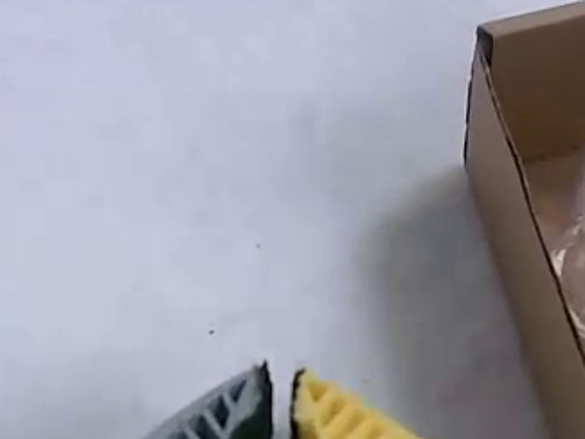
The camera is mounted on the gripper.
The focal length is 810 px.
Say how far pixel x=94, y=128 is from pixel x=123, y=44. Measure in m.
approx 0.03 meters
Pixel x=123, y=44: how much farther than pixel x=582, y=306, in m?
0.06 meters.
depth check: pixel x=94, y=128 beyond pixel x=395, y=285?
Yes.
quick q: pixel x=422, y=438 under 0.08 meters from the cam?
No.
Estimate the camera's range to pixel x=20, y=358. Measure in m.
0.20 meters or so.
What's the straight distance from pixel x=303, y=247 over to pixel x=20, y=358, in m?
Around 0.07 meters.
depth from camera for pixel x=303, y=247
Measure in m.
Somewhere near 0.21 meters.
